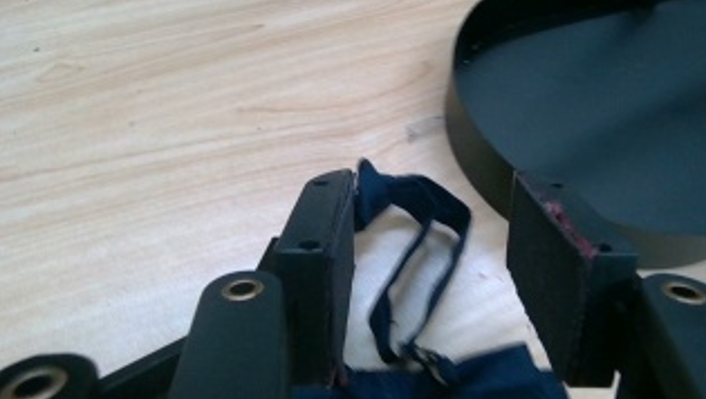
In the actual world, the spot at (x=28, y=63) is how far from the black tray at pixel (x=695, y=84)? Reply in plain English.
Around 33.6 cm.

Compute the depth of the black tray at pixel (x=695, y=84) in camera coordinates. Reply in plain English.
About 23.1 cm from the camera.

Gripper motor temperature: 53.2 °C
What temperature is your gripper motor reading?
53.2 °C

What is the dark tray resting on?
The dark tray is on the light wood-grain surface.

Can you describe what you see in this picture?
My two black gripper fingers are open over a light wood-grain surface, with a dark blue fabric strap between them and a dark, round-edged tray at the upper right.

